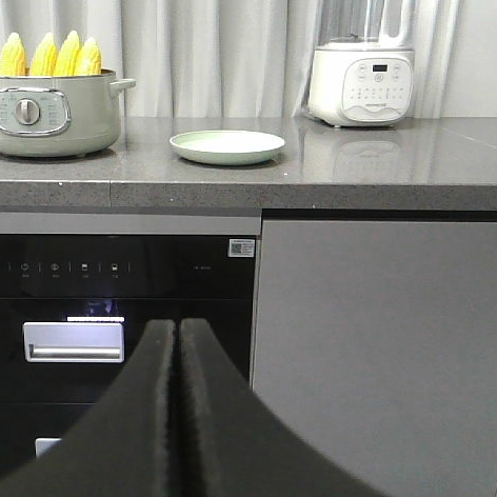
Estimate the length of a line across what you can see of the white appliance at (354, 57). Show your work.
True size: about 20.9 cm
Opposite edges: (314, 57), (413, 59)
Size in pixels = sqrt((413 - 314)^2 + (59 - 57)^2) = 99 px
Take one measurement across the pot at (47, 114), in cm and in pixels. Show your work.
True size: about 12.4 cm
Opposite edges: (47, 77), (47, 156)
Size in pixels = 156 - 77 = 79 px
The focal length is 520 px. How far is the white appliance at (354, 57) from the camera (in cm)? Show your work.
Depth = focal length * true size / size in pixels = 520 * 20.9 / 99 = 109.8 cm
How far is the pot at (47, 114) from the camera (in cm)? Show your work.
Depth = focal length * true size / size in pixels = 520 * 12.4 / 79 = 81.6 cm
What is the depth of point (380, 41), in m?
1.151
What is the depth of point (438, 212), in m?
0.784
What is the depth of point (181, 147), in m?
0.858
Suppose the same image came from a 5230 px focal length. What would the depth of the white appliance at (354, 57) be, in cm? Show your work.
Depth = focal length * true size / size in pixels = 5230 * 20.9 / 99 = 1104.1 cm
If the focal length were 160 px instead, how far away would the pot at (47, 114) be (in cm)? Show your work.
Depth = focal length * true size / size in pixels = 160 * 12.4 / 79 = 25.1 cm
